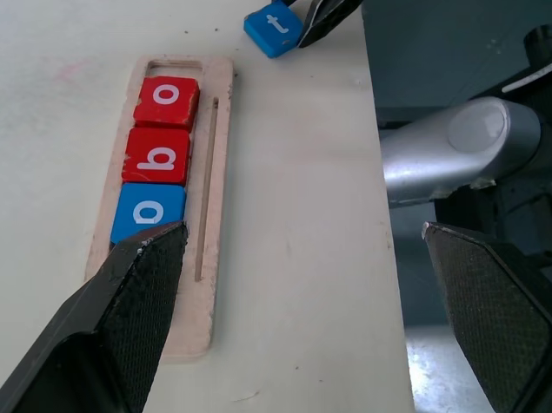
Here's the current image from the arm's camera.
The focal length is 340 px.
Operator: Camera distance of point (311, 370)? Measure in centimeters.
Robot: 14.9cm
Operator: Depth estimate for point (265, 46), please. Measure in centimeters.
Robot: 21.4cm
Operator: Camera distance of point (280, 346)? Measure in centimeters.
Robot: 15.2cm
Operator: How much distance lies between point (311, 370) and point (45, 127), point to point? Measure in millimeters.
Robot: 190mm
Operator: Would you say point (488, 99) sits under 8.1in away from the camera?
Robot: No
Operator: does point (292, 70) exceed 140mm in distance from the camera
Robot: Yes
